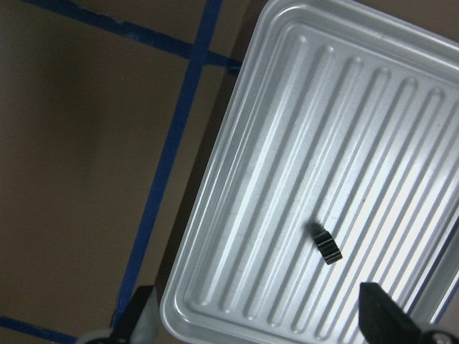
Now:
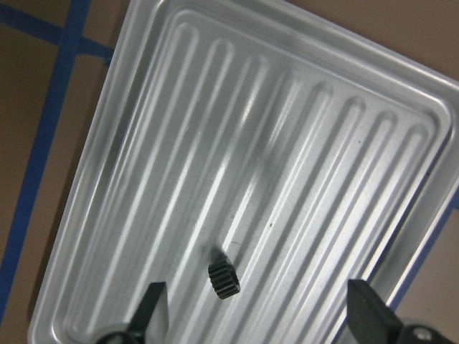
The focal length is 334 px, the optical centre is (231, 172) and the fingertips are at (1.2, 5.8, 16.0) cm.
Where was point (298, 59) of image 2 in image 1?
[388, 58]
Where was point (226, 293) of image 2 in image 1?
[332, 259]
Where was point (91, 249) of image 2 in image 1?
[211, 230]
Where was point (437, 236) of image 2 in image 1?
out of view
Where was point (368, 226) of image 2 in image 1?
[445, 197]
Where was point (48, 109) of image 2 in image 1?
[179, 112]
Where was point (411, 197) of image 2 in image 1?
out of view
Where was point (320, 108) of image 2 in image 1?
[407, 99]
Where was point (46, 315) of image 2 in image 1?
[173, 289]
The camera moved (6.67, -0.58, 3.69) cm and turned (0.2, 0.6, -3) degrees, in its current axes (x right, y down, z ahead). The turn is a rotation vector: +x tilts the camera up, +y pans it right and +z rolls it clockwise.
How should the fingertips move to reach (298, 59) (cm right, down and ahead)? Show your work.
Match in image 1: (388, 58)
Lens distortion: small
With the camera's turn undone = (388, 58) rotated by (-0.2, -0.6, 3) degrees = (389, 68)
Disparity in x = 389 - 298 = 91 px
Pixels from centre = 389 - 231 = 158 px
Depth = (focal length * move right - pixels from centre * move ahead) / disparity = (334 * 6.67 - 158 * 3.69) / 91 = (2227.78 - 583.02) / 91 = 1644.76 / 91 = 18.1 cm
Right of the camera = (x - centre x) * depth / focal length = (298 - 231) * 18.1 / 334 = 3.6 cm
Down from the camera = (y - centre y) * depth / focal length = (59 - 172) * 18.1 / 334 = -6.1 cm
From the fingertips = (right, down, depth) - fingertips = (3.6, -6.1, 18.1) - (1.2, 5.8, 16.0) = (2.4, -11.9, 2.1) cm
Between the fingers? no
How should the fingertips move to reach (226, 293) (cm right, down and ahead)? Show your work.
Match in image 1: (332, 259)
Lens distortion: small
With the camera's turn undone = (332, 259) rotated by (-0.2, -0.6, 3) degrees = (324, 265)
Disparity in x = 324 - 226 = 98 px
Pixels from centre = 324 - 231 = 93 px
Depth = (focal length * move right - pixels from centre * move ahead) / disparity = (334 * 6.67 - 93 * 3.69) / 98 = (2227.78 - 343.17) / 98 = 1884.61 / 98 = 19.2 cm
Right of the camera = (x - centre x) * depth / focal length = (226 - 231) * 19.2 / 334 = -0.3 cm
Down from the camera = (y - centre y) * depth / focal length = (293 - 172) * 19.2 / 334 = 7.0 cm
From the fingertips = (right, down, depth) - fingertips = (-0.3, 7.0, 19.2) - (1.2, 5.8, 16.0) = (-1.5, 1.2, 3.2) cm
Between the fingers? no
